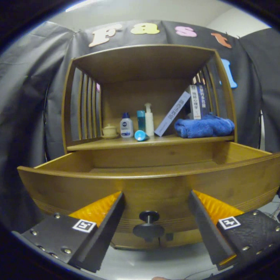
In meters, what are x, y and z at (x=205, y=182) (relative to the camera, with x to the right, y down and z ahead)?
(0.082, 0.062, 0.139)

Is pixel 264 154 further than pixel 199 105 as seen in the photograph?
No

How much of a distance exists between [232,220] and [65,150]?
0.431 meters

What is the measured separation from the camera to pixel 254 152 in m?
0.200

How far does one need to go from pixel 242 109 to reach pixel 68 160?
1046 mm

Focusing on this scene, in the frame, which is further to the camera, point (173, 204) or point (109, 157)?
point (109, 157)

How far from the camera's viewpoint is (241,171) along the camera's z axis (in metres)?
0.133

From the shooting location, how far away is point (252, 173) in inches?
5.17

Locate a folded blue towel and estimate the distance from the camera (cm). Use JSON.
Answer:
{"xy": [203, 127], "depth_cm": 32.3}

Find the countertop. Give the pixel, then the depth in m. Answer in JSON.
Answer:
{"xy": [91, 145], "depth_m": 0.377}

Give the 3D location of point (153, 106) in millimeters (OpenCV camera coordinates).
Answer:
(72, -214, 681)

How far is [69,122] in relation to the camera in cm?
38.4

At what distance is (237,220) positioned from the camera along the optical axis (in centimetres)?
5.2

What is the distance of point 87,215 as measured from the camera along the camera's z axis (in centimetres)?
8.8

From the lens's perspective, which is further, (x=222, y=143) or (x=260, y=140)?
(x=260, y=140)

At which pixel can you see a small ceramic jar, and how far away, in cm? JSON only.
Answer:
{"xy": [109, 131], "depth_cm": 60.3}

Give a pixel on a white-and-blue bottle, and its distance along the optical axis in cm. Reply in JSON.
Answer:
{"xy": [126, 126], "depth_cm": 60.6}

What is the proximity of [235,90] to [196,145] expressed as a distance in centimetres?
66.9

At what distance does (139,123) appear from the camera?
62.0cm

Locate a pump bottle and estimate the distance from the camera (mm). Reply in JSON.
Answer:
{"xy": [148, 120], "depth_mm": 621}

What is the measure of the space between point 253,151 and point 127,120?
52.7 centimetres

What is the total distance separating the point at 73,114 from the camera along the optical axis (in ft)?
2.334
